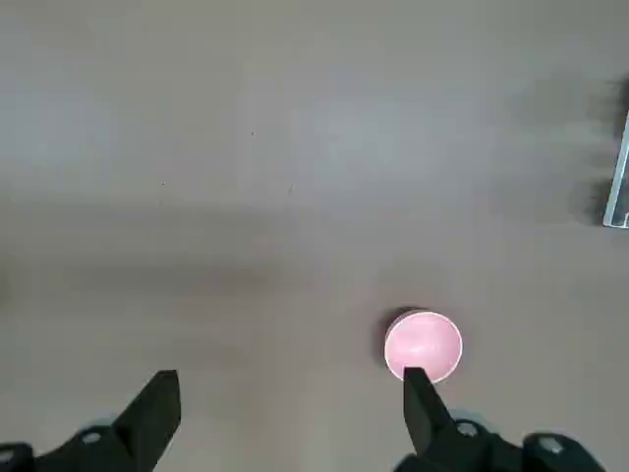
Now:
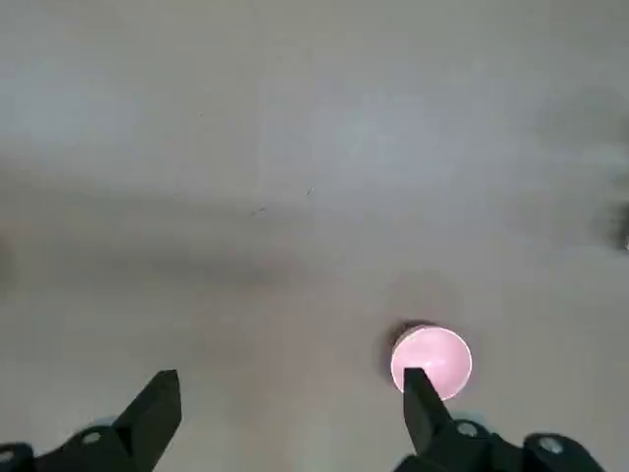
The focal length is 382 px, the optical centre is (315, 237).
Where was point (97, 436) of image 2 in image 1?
on the gripper
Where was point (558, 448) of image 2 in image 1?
on the gripper
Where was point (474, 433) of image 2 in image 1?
on the gripper
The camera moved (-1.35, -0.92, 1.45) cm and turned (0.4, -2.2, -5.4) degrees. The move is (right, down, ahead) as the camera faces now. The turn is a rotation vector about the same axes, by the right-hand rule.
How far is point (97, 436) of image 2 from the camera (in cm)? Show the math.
Match in image 1: it moves with the camera, so can't triangulate
Estimated depth ≈ 9.9 cm
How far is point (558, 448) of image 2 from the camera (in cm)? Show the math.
Match in image 1: it moves with the camera, so can't triangulate
Estimated depth ≈ 8.9 cm
